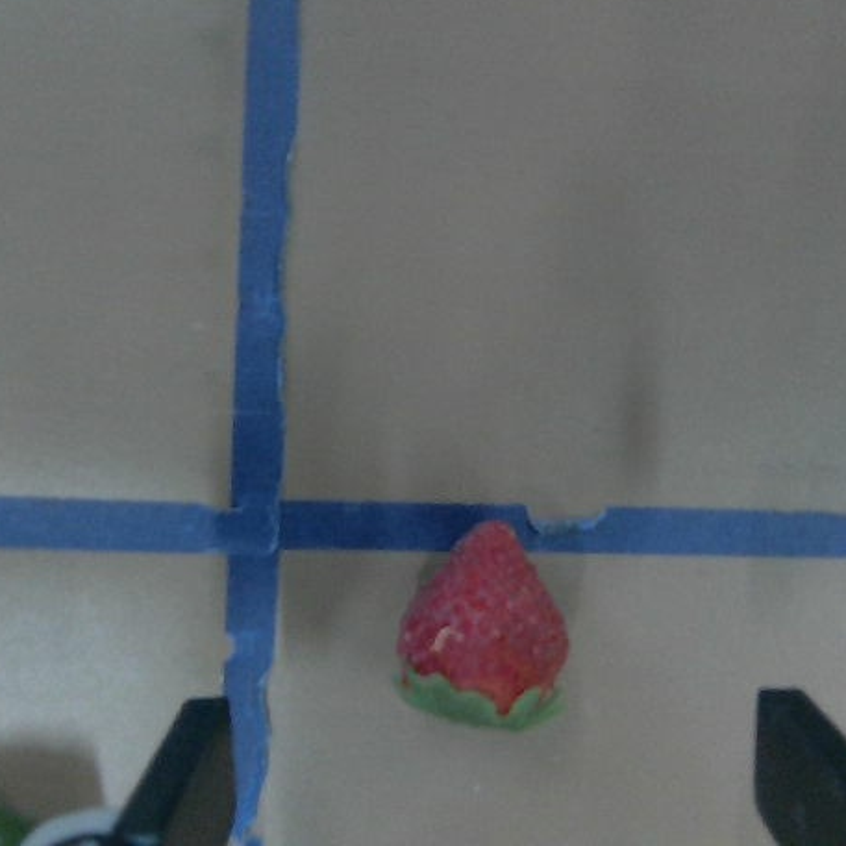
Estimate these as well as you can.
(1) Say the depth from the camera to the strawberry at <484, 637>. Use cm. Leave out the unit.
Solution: 14.7
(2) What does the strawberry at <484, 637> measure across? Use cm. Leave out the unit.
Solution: 2.8
